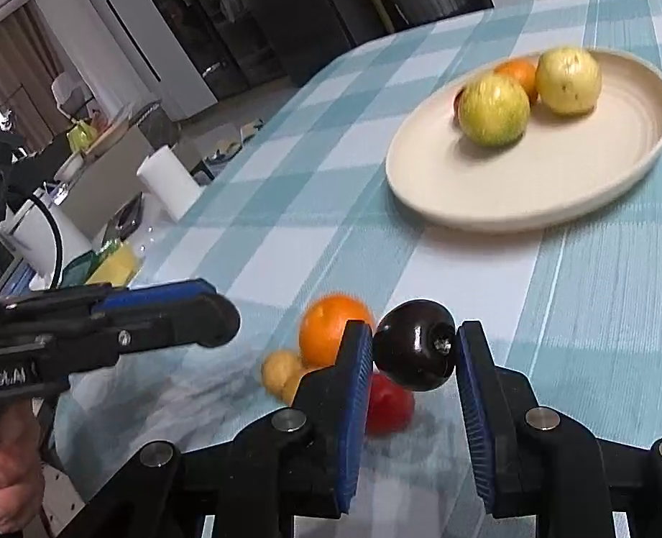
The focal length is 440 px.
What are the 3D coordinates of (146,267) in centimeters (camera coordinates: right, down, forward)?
(-21.4, 0.2, 47.9)

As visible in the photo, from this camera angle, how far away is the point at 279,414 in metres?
0.08

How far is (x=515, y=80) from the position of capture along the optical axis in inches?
9.86

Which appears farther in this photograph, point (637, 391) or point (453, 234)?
point (453, 234)

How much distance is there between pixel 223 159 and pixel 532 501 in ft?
7.17

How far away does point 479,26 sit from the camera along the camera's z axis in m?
0.47

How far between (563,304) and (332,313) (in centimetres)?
11.0

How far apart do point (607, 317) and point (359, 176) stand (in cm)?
23.9

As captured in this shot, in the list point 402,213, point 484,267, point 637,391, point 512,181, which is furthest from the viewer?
point 402,213

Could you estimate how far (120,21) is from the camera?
2.67 metres

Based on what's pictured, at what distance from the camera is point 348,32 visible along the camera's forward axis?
1895mm

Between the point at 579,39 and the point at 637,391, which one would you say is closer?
the point at 637,391

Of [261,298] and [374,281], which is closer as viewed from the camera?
[374,281]

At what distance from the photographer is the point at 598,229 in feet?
0.64

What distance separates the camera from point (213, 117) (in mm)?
2909

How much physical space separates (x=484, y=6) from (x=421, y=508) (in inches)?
77.22

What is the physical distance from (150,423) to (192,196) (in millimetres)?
521

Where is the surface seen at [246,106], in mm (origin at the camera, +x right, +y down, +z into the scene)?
(-556, -999, 2612)

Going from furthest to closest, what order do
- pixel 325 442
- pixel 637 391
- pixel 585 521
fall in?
1. pixel 637 391
2. pixel 325 442
3. pixel 585 521

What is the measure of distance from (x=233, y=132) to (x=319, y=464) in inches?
96.71

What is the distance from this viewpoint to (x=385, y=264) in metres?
0.27

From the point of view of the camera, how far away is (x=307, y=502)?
0.227 ft

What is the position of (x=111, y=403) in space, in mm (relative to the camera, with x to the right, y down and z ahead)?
(-192, 116, 334)
